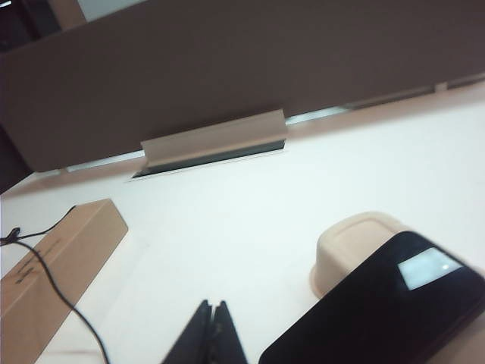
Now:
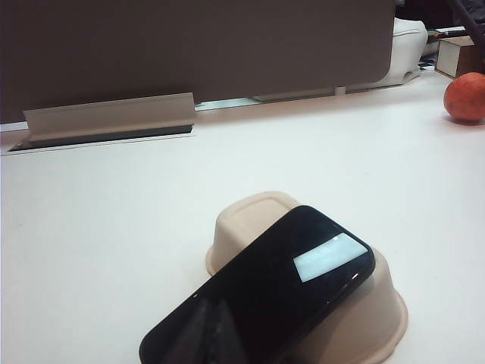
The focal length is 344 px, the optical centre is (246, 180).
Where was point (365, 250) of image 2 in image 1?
[480, 280]
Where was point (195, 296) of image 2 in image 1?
[304, 318]
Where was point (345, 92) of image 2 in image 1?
[447, 87]
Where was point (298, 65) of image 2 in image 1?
[391, 67]
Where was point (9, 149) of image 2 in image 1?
[133, 176]
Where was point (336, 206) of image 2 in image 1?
[445, 221]
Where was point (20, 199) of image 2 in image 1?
[145, 221]
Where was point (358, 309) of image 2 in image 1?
[474, 340]
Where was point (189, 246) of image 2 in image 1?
[292, 264]
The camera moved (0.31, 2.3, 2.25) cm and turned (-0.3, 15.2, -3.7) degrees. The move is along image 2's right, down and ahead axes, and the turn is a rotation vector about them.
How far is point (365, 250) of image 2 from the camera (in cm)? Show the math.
In image 1: (480, 280)
Lens distortion: small
Corrected for the turn = (480, 280) rotated by (0.3, -15.2, 3.7) degrees = (359, 276)
Parallax in y = 276 - 250 = 26 px
Pixels from centre = 276 - 180 = 96 px
Depth = (focal length × move down - pixels from centre × move ahead) / parallax = (344 × 2.3 - 96 × 2.25) / 26 = (791.2 - 216) / 26 = 575.2 / 26 = 22.1 cm
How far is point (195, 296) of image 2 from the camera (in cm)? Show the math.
In image 1: (304, 318)
Lens distortion: small
Corrected for the turn = (304, 318) rotated by (0.3, -15.2, 3.7) degrees = (203, 316)
Parallax in y = 316 - 296 = 20 px
Pixels from centre = 316 - 180 = 136 px
Depth = (focal length × move down - pixels from centre × move ahead) / parallax = (344 × 2.3 - 136 × 2.25) / 20 = (791.2 - 306) / 20 = 485.2 / 20 = 24.3 cm
